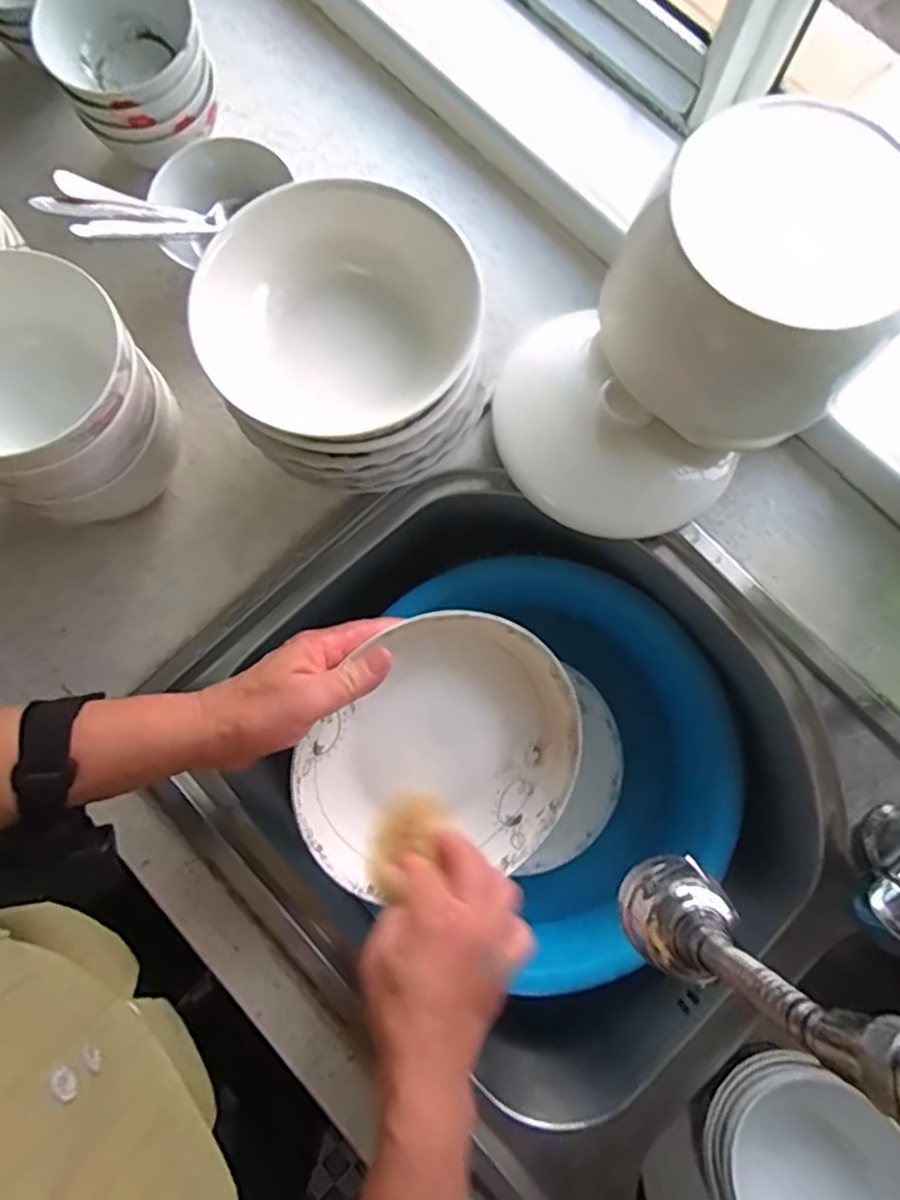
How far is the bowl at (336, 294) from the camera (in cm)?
43.1
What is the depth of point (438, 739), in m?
0.451
